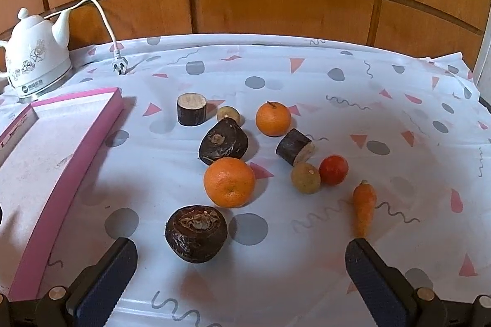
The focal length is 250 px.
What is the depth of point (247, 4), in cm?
44.5
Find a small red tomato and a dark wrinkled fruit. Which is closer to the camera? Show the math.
Small red tomato: at (334, 169), depth ~ 21.8 cm
Dark wrinkled fruit: at (197, 232), depth ~ 16.6 cm
Compare the depths: 16.6 < 21.8
Closer to the camera: dark wrinkled fruit
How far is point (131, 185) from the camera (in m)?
0.223
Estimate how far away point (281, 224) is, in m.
0.198
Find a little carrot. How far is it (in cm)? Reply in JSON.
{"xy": [363, 207], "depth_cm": 19.5}
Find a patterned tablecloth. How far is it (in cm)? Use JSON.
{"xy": [432, 164], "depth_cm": 24.9}
